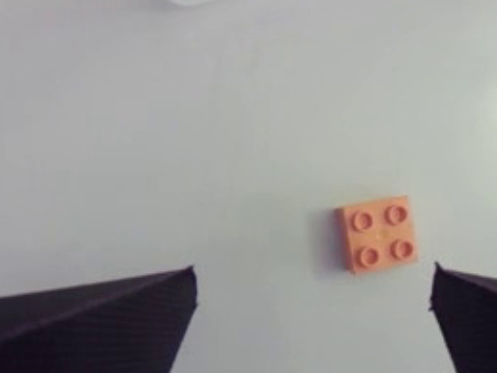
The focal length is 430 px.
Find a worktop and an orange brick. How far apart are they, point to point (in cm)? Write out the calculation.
Worktop: at (6, 104), depth ≈ 20.0 cm
Orange brick: at (377, 234), depth ≈ 19.4 cm
Difference in the image plane ≈ 21.3 cm
Depth difference = 20.0 − 19.4 = 0.6 cm
Distance = √(difference in the image plane² + depth difference²) = √(21.3² + 0.6²) = 21.3 cm
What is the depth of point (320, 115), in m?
0.21
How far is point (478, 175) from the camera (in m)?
0.22
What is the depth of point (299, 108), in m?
0.21
